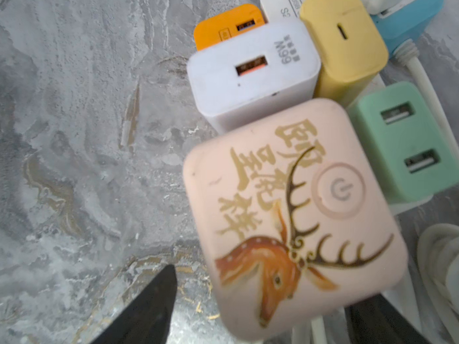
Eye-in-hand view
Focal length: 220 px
Q: How far does the camera sit from the white plug at column 253, row 75? No need to be exact.
A: Approx. 8cm
Q: If the end effector should aim straight at the white plug at column 253, row 75, what in-plane move is needed? No need to be exact.
A: Left by 0cm, up by 8cm
